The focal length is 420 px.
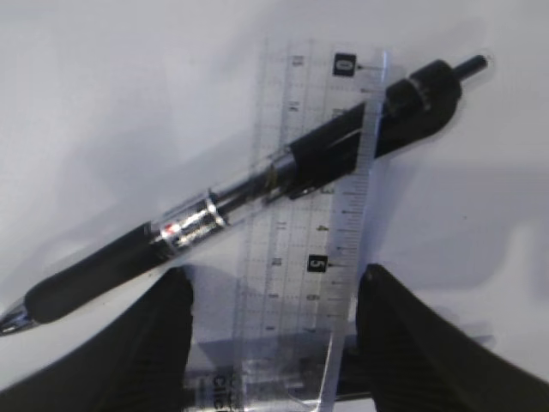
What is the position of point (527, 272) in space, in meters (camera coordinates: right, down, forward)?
(0.075, 0.025, 0.127)

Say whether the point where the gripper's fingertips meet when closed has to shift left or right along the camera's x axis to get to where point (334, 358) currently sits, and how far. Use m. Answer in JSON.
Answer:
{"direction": "right", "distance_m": 0.018}

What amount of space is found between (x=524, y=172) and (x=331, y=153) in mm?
58

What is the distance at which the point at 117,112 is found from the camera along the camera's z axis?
10.7 cm

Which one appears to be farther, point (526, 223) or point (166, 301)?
point (526, 223)

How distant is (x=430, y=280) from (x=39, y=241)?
4.40 inches

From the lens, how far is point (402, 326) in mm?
85

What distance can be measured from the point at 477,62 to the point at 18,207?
0.123 metres

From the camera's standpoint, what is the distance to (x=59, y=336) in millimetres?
125

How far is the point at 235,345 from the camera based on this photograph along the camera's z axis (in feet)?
0.423

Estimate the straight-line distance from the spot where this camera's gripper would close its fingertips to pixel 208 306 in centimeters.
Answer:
2.1

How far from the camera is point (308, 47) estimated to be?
10.5 cm

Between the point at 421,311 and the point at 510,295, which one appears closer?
the point at 421,311

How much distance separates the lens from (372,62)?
0.105m

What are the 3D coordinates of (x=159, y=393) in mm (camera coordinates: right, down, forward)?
(-25, 43, 89)

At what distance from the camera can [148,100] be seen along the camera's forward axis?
0.107 m

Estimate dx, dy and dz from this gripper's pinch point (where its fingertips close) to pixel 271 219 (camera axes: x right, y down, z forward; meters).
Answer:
(0.000, -0.018, -0.009)

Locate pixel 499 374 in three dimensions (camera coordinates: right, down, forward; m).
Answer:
(0.036, 0.030, 0.068)

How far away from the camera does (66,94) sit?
10.6cm

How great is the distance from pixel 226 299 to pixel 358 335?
39 mm

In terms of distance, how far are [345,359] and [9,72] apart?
0.118m

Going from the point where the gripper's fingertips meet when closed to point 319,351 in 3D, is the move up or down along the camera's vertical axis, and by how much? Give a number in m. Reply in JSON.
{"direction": "down", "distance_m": 0.021}

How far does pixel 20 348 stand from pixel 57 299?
0.030m

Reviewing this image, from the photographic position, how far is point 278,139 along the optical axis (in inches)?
4.34
